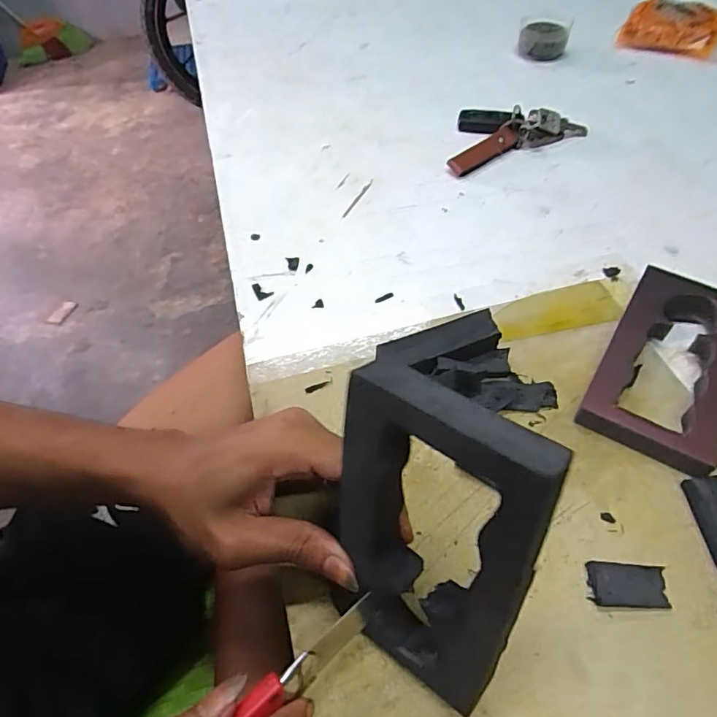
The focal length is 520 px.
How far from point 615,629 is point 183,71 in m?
2.426

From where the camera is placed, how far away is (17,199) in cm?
186.7

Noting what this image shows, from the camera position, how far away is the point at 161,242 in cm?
163.8

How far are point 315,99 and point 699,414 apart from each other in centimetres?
56.2

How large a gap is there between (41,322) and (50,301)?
113 mm

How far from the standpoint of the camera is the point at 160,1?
5.838 feet

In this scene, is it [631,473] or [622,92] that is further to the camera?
[622,92]

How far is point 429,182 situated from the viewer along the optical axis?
1.668ft

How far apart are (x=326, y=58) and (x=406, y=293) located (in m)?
0.475

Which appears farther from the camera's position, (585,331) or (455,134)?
(455,134)

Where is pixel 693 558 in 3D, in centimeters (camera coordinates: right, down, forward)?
(18.1, 10.9, 28.0)

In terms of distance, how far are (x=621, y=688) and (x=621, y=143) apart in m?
0.495

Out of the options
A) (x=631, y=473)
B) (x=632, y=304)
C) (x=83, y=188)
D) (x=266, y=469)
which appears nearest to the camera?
(x=266, y=469)

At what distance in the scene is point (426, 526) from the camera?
297 mm

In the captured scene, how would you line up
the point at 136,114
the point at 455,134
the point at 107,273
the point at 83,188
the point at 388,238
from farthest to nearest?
the point at 136,114
the point at 83,188
the point at 107,273
the point at 455,134
the point at 388,238

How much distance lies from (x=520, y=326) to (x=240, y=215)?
28.8 cm

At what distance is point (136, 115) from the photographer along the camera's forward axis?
7.170 ft

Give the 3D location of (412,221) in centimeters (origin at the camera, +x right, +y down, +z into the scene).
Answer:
(4.9, -12.6, 47.6)

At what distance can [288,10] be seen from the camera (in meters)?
0.805

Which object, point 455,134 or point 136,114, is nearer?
point 455,134

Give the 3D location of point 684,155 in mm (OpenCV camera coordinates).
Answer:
(321, -199, 508)

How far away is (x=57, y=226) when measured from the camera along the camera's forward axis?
1764 mm

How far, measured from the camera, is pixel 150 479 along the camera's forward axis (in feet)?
0.866
